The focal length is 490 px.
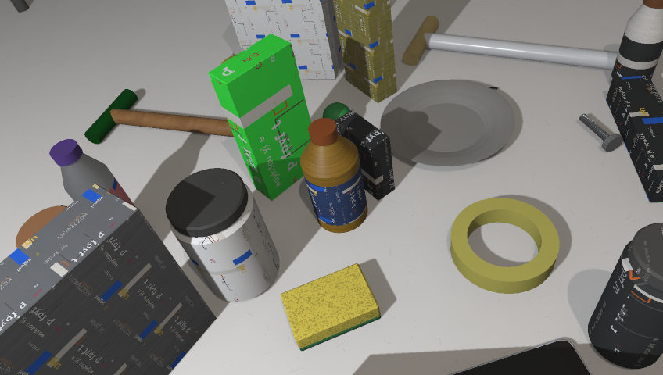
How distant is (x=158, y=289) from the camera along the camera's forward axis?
0.455 meters

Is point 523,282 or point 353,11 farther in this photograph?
point 353,11

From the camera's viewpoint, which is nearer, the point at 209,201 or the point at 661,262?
the point at 661,262

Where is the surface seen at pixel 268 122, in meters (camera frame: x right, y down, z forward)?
(-0.074, -0.077, 0.578)

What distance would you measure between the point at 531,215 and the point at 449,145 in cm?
16.0

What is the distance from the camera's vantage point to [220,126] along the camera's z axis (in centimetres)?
73.7

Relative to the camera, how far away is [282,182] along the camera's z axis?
0.647 m

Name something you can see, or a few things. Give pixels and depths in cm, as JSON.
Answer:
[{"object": "sponge", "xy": [330, 306], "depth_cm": 50.3}, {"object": "hammer", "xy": [151, 120], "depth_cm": 77.9}, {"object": "plate", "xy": [448, 123], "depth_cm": 69.0}]

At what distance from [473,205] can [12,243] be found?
0.614 metres

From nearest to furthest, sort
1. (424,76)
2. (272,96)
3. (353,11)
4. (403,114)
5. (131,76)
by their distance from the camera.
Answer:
(272,96), (353,11), (403,114), (424,76), (131,76)

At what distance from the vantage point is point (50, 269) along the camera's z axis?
1.228 ft

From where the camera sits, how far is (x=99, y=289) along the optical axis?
15.73 inches

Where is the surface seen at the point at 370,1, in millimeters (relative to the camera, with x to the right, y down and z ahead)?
(50, -239, 632)

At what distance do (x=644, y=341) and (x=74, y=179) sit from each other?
576mm

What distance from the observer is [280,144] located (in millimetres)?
609

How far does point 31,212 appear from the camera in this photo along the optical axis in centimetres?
71.3

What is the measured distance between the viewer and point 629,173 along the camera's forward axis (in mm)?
586

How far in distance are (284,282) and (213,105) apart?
38.0 cm
